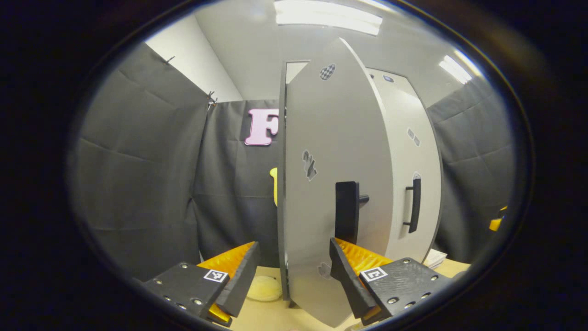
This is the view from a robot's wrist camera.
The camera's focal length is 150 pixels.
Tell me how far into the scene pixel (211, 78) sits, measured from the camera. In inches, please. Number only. 60
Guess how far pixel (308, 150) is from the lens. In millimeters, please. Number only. 278
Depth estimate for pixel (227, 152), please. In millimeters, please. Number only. 916
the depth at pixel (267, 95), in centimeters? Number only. 283
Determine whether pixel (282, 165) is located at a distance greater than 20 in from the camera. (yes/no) No.
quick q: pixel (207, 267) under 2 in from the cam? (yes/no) No.
